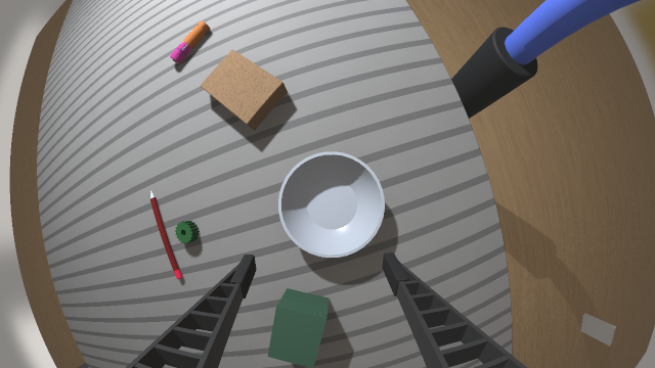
**How far above or below the gripper's pointing line is the block at (298, 327) in the wrist camera image?**
down: 10.8 centimetres

**How far off is the battery from the fingertips in each gripper direction?**
left: 18.4 centimetres, up: 20.9 centimetres, forward: 19.8 centimetres

**how much to nudge the hand left or right for the bowl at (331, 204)**
right: 1.4 centimetres

**How much do the fingers need to go left or right to get in line with the gear?**
left: 15.7 centimetres

